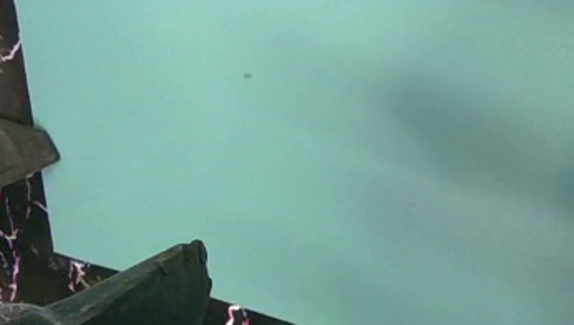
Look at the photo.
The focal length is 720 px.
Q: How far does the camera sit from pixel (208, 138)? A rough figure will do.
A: Looks like 10 inches.
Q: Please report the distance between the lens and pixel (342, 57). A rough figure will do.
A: Depth: 9 inches.
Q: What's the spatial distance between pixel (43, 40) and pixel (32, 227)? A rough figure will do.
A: I'd say 3 inches.
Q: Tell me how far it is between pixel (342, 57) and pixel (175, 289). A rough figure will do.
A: ~4 inches
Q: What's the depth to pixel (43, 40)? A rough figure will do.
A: I'd estimate 12 inches.
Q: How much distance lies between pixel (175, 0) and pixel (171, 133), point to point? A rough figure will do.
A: Just about 2 inches.
